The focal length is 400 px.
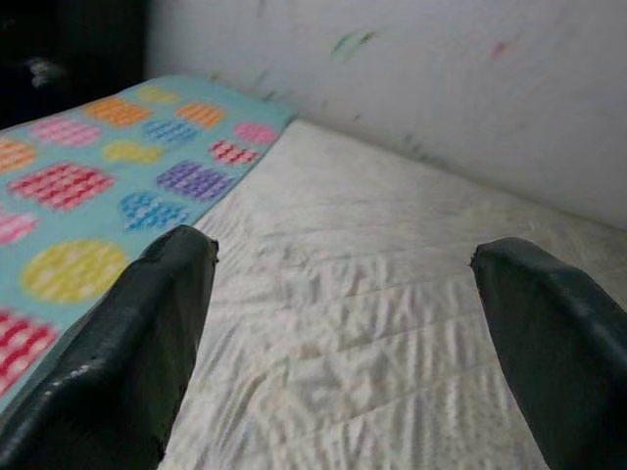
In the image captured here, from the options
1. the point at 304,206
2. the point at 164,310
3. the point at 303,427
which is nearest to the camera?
the point at 164,310

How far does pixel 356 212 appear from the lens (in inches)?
36.30

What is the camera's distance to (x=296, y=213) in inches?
33.61

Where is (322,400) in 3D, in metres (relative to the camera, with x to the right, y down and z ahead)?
(0.012, 0.215, 0.508)

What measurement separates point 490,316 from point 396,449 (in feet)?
1.484

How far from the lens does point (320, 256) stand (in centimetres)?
75.6

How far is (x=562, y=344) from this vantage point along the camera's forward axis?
0.222ft

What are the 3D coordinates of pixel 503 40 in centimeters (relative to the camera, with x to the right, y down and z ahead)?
(52.5, -52.8, 111.1)

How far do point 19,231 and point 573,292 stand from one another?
73.2 cm

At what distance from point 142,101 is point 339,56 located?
0.596 m

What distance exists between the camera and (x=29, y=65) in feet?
3.666

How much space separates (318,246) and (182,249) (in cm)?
70.0

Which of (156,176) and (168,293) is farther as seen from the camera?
(156,176)

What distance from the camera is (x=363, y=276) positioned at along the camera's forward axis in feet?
2.420

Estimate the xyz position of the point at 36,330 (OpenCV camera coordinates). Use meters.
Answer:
(-0.334, 0.120, 0.485)

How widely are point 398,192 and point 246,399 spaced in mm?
729

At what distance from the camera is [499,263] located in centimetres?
9.1

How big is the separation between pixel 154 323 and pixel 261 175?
0.903m

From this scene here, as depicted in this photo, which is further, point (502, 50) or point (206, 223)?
point (502, 50)

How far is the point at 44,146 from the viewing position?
810 mm

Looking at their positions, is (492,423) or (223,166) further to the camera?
(223,166)

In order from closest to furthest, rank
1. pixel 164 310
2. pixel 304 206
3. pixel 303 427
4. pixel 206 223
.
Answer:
pixel 164 310 → pixel 303 427 → pixel 206 223 → pixel 304 206

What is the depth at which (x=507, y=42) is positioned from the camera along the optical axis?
111.0 centimetres
